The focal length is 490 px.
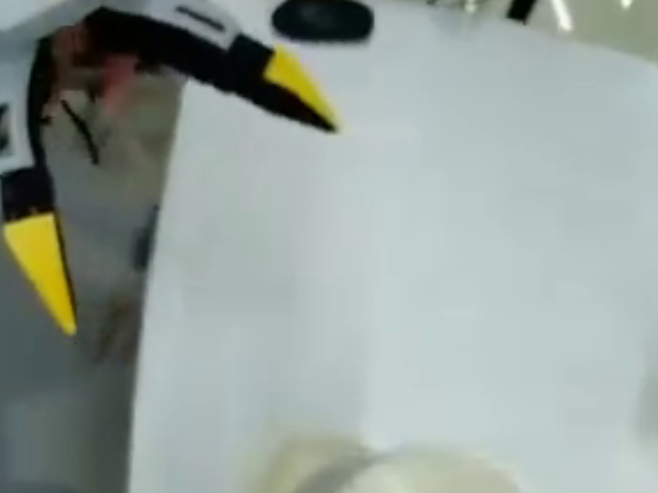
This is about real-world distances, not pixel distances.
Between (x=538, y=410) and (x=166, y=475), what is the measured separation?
0.873 ft

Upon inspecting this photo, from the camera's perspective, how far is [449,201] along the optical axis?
15.34 inches

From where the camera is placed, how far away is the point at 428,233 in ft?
1.229

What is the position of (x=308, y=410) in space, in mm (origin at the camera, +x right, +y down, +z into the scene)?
(-13, 107, 310)

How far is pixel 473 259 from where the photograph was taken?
369 mm

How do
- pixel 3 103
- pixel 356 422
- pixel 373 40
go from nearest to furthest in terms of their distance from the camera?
pixel 3 103 < pixel 356 422 < pixel 373 40

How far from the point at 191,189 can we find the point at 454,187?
209 millimetres

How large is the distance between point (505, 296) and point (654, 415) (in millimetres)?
171

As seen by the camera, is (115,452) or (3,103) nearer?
(3,103)

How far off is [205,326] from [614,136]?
443 millimetres

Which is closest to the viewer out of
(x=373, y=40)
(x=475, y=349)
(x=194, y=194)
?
(x=475, y=349)

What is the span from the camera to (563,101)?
46.1 centimetres

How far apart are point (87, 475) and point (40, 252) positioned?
21.2 centimetres

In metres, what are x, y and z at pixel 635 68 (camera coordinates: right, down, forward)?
(0.389, -0.242, 0.513)

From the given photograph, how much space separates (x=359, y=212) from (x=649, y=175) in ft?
1.060

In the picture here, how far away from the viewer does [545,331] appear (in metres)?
0.351

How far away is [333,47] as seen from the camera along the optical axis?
0.455 meters

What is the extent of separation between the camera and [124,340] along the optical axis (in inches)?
13.29

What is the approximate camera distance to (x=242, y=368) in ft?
1.045

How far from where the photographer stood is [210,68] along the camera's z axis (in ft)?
0.761

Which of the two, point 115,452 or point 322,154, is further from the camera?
point 322,154

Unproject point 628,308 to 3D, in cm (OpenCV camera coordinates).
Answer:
(25.9, 4.2, 36.8)
